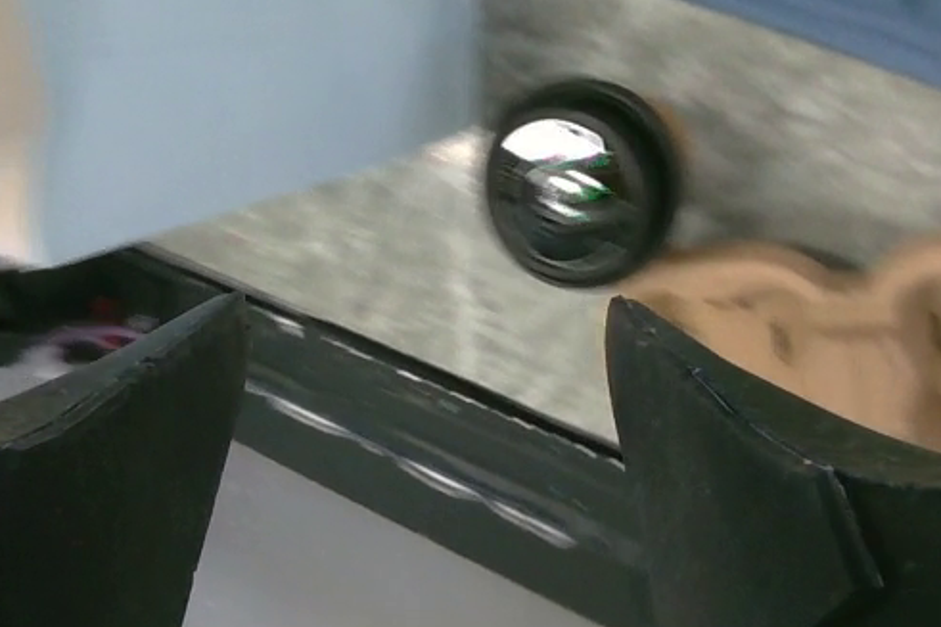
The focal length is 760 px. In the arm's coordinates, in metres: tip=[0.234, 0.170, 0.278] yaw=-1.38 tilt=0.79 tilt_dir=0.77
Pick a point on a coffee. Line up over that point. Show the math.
Coffee: pixel (581, 185)
Going straight down, the gripper lands at: (644, 185)
Error right in the picture ≈ -0.025 m
Error up in the picture ≈ -0.002 m
Picture right, in the arm's axes = (cos(yaw), sin(yaw)) = (cos(-1.38), sin(-1.38)) = (0.190, -0.982)
Picture up, in the arm's axes = (-sin(yaw), cos(yaw)) = (0.982, 0.190)
Move = error right · picture right + error up · picture up = -0.025 · (0.190, -0.982) + (-0.002) · (0.982, 0.190) = (-0.007, 0.024) m
New position = tip + move = (0.234, 0.170) + (-0.007, 0.024) = (0.227, 0.194) m
Distance to move = √((-0.007)² + 0.024²) = 0.025 m
Lined up before the move (within 0.02 m)? 0.025 ≥ 0.02, so no
